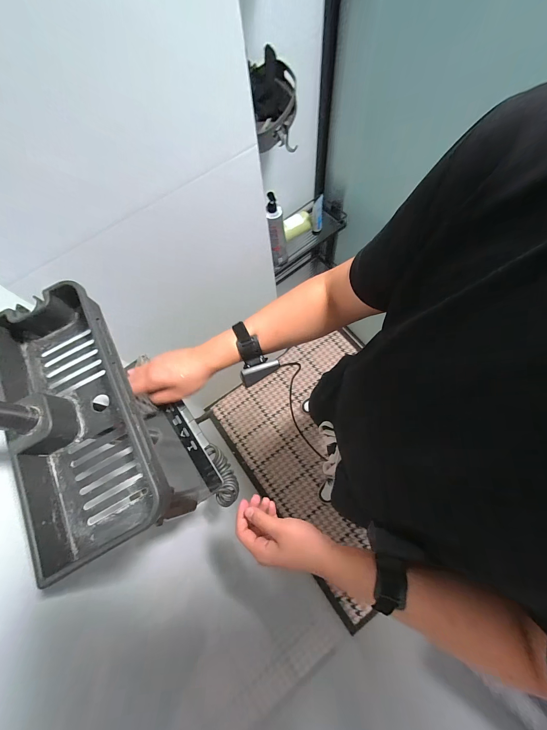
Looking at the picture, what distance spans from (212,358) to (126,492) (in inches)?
9.34

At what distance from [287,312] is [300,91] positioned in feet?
3.094

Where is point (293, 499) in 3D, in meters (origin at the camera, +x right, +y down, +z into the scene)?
(0.097, 0.665, 1.383)

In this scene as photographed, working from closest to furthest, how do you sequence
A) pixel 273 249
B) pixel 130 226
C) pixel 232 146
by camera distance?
pixel 232 146, pixel 130 226, pixel 273 249

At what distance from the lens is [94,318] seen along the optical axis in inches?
12.35

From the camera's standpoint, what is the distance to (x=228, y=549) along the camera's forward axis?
636 millimetres

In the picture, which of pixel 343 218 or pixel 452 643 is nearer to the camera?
pixel 452 643

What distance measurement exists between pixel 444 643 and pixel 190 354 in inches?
19.49

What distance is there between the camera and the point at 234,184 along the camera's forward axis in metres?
0.638

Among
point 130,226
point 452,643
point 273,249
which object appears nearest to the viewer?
point 452,643

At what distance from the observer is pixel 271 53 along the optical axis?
26.39 inches

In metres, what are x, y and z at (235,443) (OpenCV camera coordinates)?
(-0.202, 0.422, 1.501)

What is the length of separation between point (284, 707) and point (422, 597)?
2.591ft

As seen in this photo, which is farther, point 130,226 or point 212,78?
point 130,226

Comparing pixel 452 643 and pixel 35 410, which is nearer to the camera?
pixel 35 410

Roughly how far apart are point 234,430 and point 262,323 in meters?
1.169

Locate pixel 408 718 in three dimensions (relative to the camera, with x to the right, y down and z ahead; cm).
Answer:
(34.3, 90.0, 71.3)

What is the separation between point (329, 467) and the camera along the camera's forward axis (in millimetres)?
582

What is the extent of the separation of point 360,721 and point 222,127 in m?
1.410

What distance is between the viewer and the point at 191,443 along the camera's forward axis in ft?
1.552

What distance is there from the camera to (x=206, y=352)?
469mm

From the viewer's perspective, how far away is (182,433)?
479mm

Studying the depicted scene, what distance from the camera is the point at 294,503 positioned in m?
1.373
